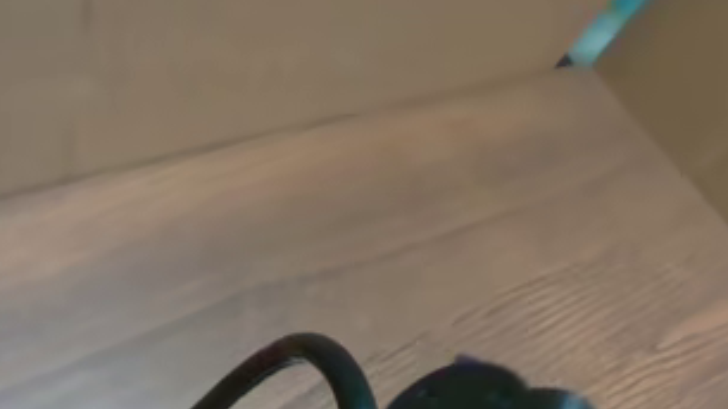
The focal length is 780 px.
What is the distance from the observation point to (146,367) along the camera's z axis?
61.1 cm

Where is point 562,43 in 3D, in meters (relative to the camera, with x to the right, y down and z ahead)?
(0.261, -0.210, 1.017)

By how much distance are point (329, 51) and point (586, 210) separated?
1.220 ft

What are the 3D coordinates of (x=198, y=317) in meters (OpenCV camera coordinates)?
(-0.139, 0.096, 0.654)

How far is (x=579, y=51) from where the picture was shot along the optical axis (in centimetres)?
109.1

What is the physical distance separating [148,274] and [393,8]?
0.338 metres

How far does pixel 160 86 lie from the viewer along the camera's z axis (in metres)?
0.659

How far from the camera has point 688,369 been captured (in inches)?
32.17

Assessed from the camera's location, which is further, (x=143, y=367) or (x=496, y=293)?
(x=496, y=293)

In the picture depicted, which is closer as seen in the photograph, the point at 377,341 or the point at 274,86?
the point at 377,341

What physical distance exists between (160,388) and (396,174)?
0.350 m

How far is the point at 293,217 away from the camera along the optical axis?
0.754 m

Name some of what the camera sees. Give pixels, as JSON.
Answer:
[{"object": "black cable", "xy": [234, 386]}]

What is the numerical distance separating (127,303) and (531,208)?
0.463 meters

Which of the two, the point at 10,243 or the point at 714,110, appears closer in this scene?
the point at 10,243

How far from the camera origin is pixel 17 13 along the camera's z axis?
20.64 inches

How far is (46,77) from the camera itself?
582 mm

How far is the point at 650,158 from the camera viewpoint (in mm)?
1023
